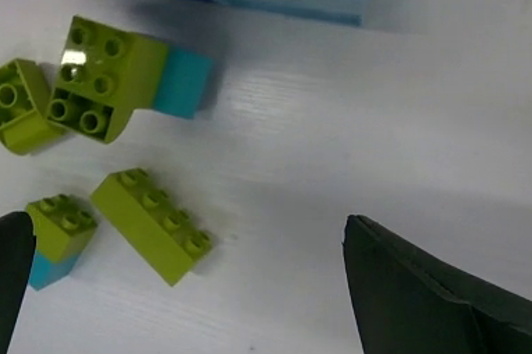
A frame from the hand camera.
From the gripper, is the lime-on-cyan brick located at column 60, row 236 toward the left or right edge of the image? left
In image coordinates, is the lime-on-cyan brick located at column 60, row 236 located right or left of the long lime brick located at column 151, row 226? left
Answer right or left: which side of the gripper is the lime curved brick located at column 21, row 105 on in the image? left
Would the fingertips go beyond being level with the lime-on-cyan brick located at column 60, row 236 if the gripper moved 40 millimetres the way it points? No
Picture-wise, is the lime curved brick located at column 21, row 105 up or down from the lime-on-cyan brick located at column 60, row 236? up
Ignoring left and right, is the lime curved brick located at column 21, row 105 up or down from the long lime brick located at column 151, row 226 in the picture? up
